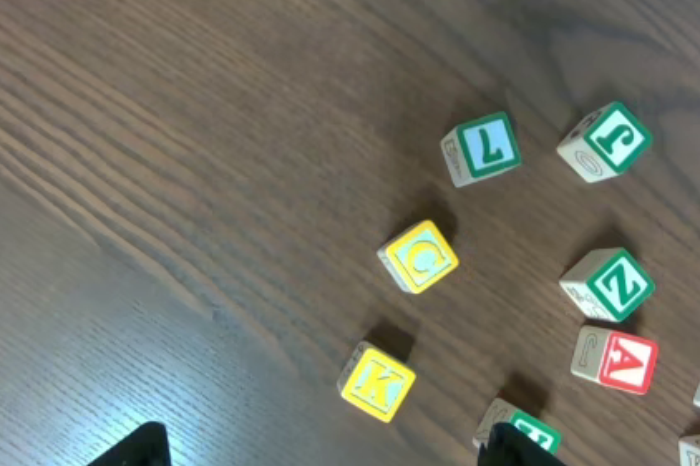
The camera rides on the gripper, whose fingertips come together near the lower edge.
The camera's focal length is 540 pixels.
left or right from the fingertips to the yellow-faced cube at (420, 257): right
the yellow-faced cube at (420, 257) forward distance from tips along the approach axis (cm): 18.5
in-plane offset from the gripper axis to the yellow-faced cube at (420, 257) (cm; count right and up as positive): [5.2, -4.9]
